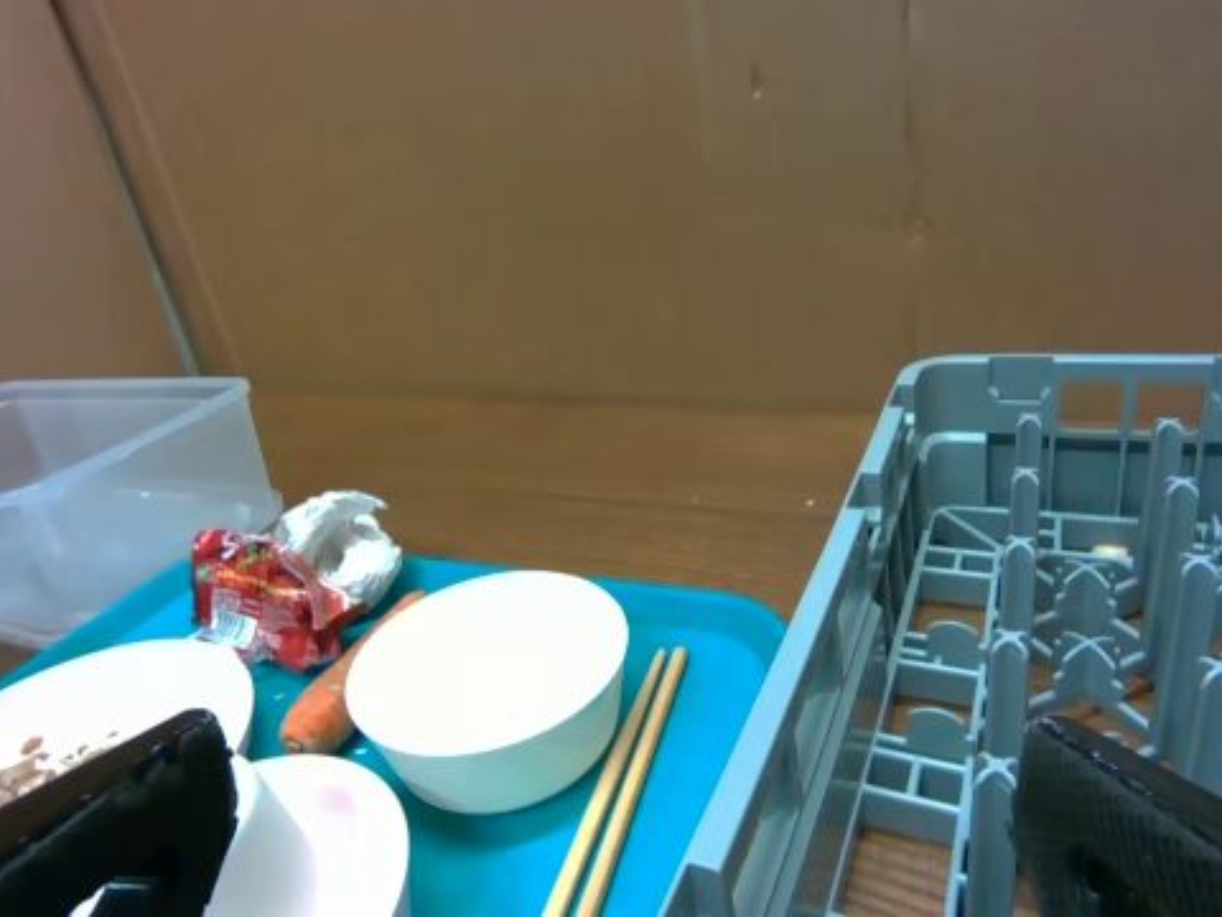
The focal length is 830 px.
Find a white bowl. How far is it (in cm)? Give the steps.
Pixel: (484, 683)
Endpoints: (393, 766), (613, 601)
Span in pixels = sqrt((613 - 393)**2 + (766 - 601)**2) = 275 px
True span ~ 11.2 cm
Depth = focal length * true span / span in pixels = 830 * 11.2 / 275 = 33.8 cm
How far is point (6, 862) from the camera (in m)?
0.062
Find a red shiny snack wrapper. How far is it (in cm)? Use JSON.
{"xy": [268, 610], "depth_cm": 45.5}
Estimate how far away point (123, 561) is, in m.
0.512
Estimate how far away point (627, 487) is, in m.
0.581
